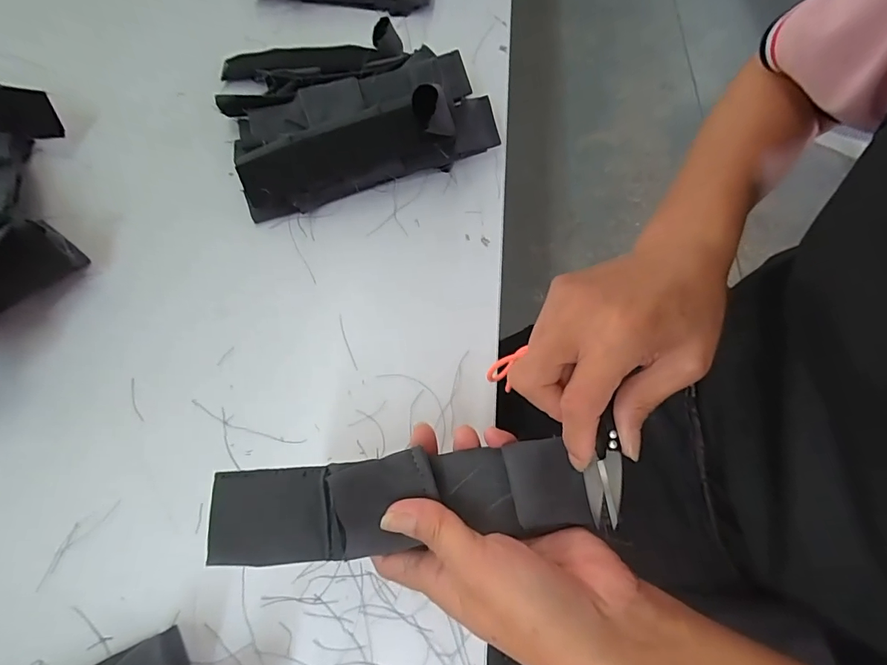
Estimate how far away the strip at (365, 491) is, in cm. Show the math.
Edge pixels: (209, 525), (584, 478)
Actual span: about 18.7 cm
Span in pixels = sqrt((584 - 209)^2 + (525 - 478)^2) = 378 px
Focal length: about 460 px
Depth = focal length * actual span / span in pixels = 460 * 18.7 / 378 = 22.8 cm
